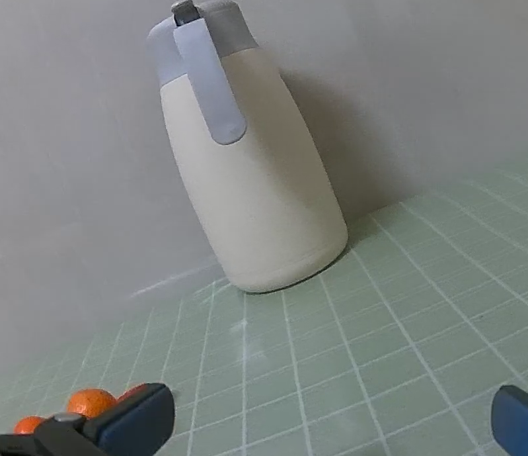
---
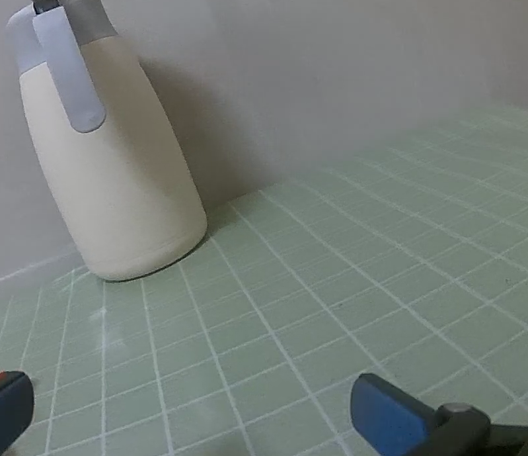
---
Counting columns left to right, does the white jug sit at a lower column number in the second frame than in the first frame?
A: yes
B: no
A
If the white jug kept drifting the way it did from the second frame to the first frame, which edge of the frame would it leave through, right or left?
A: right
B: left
A
